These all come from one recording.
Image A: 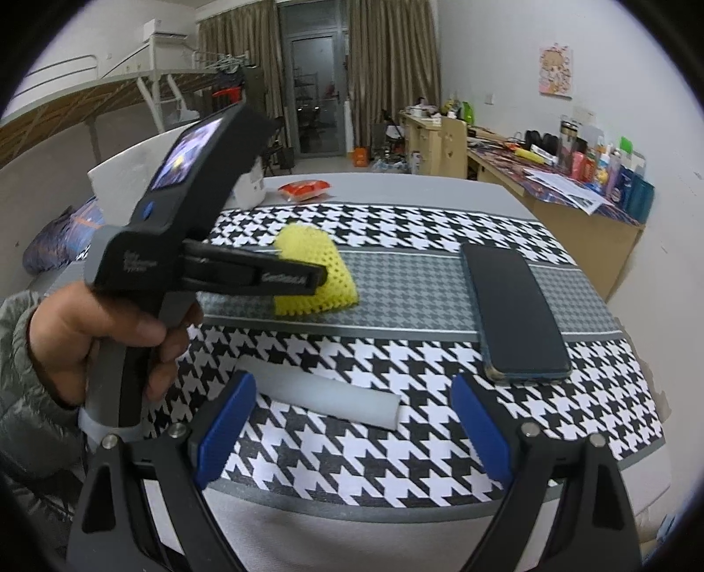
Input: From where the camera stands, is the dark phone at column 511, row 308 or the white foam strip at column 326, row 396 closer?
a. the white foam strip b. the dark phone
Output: a
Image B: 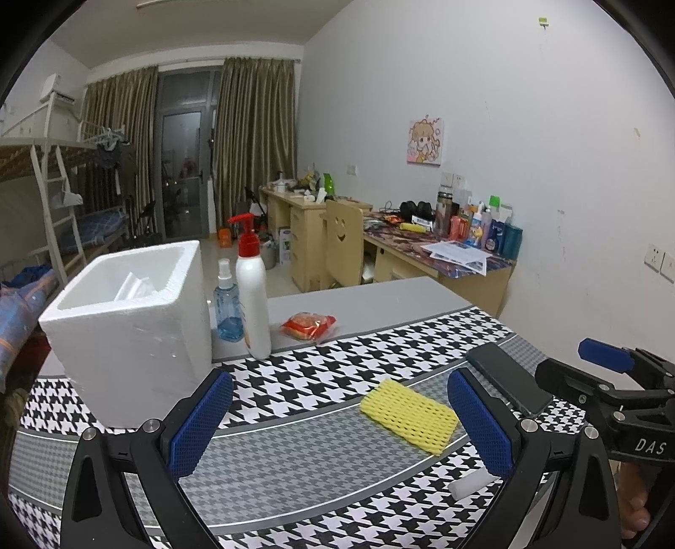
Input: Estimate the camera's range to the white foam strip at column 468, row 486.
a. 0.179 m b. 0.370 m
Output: a
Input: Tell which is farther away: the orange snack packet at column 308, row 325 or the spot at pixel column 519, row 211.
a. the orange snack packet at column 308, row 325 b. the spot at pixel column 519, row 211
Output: b
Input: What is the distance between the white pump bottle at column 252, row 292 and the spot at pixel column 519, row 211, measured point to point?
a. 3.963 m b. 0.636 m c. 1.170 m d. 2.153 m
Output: c
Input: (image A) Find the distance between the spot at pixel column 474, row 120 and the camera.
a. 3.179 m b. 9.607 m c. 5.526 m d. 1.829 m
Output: d
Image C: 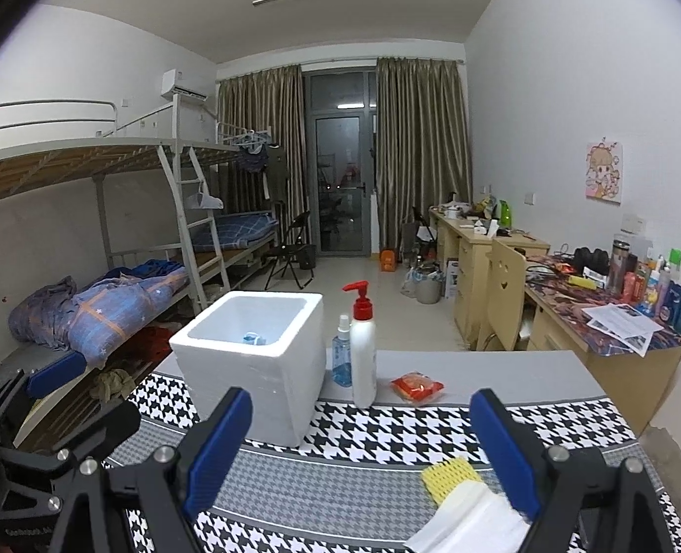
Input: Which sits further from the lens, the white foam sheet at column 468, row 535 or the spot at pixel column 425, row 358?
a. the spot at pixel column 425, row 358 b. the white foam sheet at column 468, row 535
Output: a
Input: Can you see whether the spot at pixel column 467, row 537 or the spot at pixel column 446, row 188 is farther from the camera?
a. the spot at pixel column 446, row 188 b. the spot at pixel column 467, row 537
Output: a
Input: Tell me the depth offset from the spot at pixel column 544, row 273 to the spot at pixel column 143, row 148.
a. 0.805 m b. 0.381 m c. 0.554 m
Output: c
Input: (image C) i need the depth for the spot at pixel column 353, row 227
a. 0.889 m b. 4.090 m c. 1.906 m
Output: b
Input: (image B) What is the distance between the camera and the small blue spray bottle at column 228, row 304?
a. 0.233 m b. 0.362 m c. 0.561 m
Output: b
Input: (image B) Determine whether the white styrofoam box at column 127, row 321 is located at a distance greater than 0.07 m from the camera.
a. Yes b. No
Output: a
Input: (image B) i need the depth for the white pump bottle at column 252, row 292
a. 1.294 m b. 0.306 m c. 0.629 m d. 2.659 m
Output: b
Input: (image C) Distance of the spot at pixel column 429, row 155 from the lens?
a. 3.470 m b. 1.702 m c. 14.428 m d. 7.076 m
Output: a
